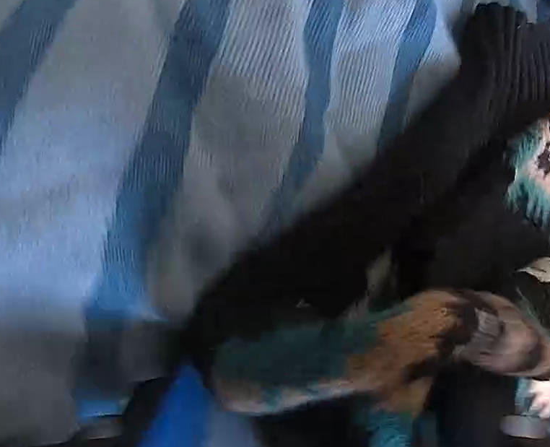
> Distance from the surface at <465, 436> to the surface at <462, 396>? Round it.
Roughly 0.01 metres.
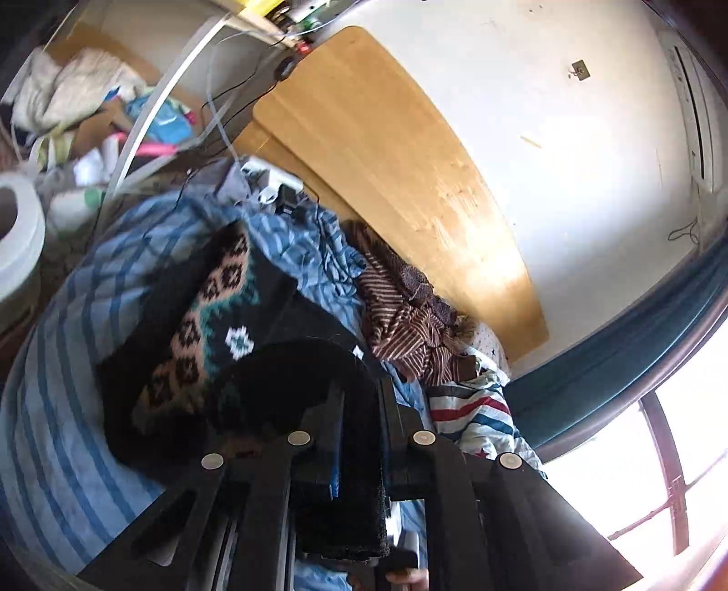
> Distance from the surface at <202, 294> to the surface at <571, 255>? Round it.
Roughly 1.17 metres.
